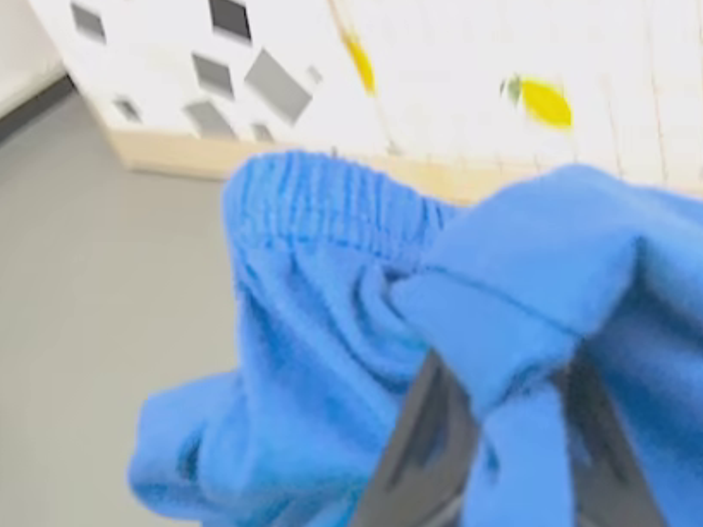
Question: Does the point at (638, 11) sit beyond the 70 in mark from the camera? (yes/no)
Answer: no

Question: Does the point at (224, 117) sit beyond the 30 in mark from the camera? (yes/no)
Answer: yes

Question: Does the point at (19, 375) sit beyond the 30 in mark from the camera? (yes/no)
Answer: yes

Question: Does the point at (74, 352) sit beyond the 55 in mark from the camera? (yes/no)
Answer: no

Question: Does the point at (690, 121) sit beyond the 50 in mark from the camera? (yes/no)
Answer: no

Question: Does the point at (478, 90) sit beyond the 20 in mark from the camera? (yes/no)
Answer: yes

